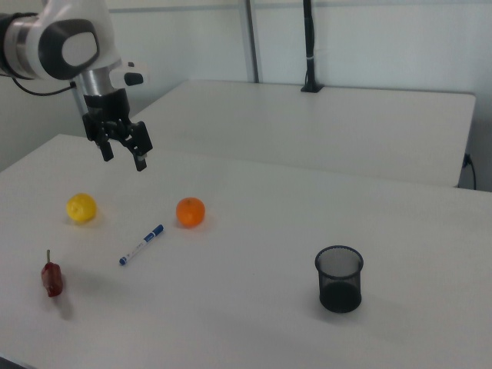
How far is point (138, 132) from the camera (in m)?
0.864
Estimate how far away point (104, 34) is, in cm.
77.8
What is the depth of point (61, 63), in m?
0.702
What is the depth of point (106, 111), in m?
0.845
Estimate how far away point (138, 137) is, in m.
0.866
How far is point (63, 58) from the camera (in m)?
0.700
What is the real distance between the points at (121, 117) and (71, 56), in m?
0.172
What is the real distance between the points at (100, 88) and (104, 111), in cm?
4.6
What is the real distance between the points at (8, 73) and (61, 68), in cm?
11.2
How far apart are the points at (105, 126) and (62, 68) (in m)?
0.198
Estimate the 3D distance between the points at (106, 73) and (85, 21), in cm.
9.5
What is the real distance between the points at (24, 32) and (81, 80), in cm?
13.1
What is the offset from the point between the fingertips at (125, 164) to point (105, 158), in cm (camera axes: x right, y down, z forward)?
-4.4, -1.2, 1.0
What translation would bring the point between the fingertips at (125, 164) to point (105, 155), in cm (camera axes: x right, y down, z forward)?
-4.3, -1.8, 0.8
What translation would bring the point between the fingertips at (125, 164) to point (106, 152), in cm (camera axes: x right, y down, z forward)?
-4.1, -2.4, 0.7
